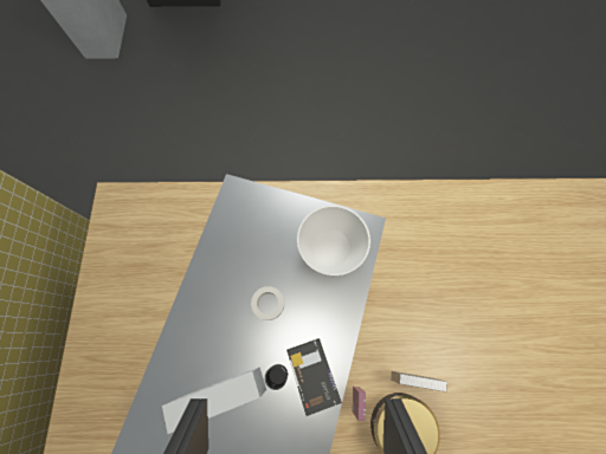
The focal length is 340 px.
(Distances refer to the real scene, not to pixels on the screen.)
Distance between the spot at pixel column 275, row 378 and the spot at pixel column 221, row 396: 0.098 meters
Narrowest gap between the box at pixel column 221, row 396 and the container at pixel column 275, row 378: 0.007 meters
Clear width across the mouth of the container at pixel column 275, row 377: 0.025 meters
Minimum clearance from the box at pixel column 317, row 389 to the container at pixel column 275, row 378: 0.012 meters
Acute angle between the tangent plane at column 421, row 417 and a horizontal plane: 0 degrees
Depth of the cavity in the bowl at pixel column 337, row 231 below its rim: 0.049 meters
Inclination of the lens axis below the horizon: 72 degrees
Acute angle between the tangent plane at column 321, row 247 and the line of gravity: 90 degrees
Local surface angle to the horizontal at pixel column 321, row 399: 0 degrees
